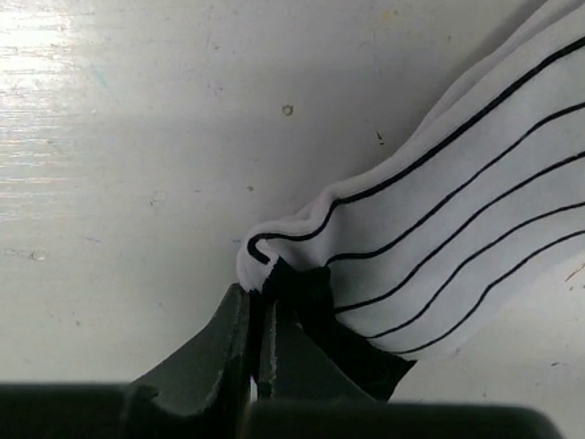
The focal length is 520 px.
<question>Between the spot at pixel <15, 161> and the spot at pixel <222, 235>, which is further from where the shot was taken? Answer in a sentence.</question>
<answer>Checking the spot at pixel <222, 235> against the spot at pixel <15, 161>, the farther from the camera turns out to be the spot at pixel <222, 235>.</answer>
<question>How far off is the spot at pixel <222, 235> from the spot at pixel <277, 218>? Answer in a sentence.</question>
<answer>The spot at pixel <277, 218> and the spot at pixel <222, 235> are 1.6 cm apart.</answer>
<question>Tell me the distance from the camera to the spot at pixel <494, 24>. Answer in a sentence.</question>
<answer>The image puts the spot at pixel <494, 24> at a depth of 12.1 cm.</answer>
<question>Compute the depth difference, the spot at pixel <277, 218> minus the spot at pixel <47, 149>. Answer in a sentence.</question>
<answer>The depth offset of the spot at pixel <277, 218> relative to the spot at pixel <47, 149> is 2.5 cm.</answer>
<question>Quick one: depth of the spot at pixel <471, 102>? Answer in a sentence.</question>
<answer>From the lens, the spot at pixel <471, 102> is about 12.7 cm away.</answer>
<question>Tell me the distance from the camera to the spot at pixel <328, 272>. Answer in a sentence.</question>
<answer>From where the picture was taken, the spot at pixel <328, 272> is about 15.0 cm away.</answer>
